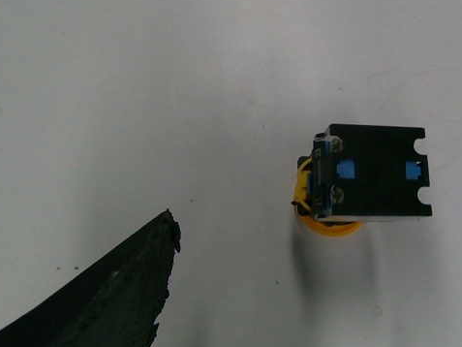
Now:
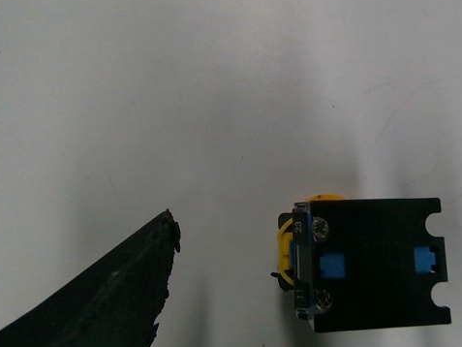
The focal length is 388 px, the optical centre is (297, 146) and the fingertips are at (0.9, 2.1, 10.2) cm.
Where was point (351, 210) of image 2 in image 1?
[359, 132]
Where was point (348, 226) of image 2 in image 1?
[357, 142]
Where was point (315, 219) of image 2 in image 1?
[333, 138]
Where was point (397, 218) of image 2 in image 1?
[393, 140]
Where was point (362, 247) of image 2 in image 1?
[367, 158]
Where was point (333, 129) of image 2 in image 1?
[340, 106]
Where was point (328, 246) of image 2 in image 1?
[343, 155]
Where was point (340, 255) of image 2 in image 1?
[351, 162]
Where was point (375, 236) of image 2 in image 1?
[376, 151]
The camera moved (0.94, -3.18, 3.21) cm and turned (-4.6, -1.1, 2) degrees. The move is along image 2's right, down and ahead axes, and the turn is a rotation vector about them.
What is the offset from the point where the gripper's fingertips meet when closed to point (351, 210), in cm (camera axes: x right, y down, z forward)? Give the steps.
Same point in image 1: (359, 132)
Lens distortion: small
Without the rotation = (359, 132) rotated by (4.6, 1.1, -2) degrees = (366, 98)
Parallax in y = 98 − 210 = -112 px
Pixels from centre = 98 − 146 = -48 px
Depth = (focal length × move down − pixels from centre × move ahead) / parallax = (388 × (-3.18) − (-48) × 3.21) / (-112) = (-1233.84 − (-154.08)) / (-112) = -1079.76 / (-112) = 9.6 cm
Right of the camera = (x − centre x) × depth / focal length = (351 − 297) × 9.6 / 388 = 1.3 cm
Down from the camera = (y − centre y) × depth / focal length = (210 − 146) × 9.6 / 388 = 1.6 cm
Offset = (right, down, depth) − fingertips = (1.3, 1.6, 9.6) − (0.9, 2.1, 10.2) = (0.4, -0.5, -0.6) cm
Between the fingers? yes
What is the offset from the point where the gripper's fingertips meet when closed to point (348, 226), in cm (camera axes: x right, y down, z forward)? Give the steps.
Same point in image 1: (357, 142)
Lens distortion: small
Without the rotation = (357, 142) rotated by (4.6, 1.1, -2) degrees = (364, 108)
Parallax in y = 108 − 226 = -118 px
Pixels from centre = 108 − 146 = -38 px
Depth = (focal length × move down − pixels from centre × move ahead) / parallax = (388 × (-3.18) − (-38) × 3.21) / (-118) = (-1233.84 − (-121.98)) / (-118) = -1111.86 / (-118) = 9.4 cm
Right of the camera = (x − centre x) × depth / focal length = (348 − 297) × 9.4 / 388 = 1.2 cm
Down from the camera = (y − centre y) × depth / focal length = (226 − 146) × 9.4 / 388 = 1.9 cm
Offset = (right, down, depth) − fingertips = (1.2, 1.9, 9.4) − (0.9, 2.1, 10.2) = (0.3, -0.2, -0.8) cm
Between the fingers? yes
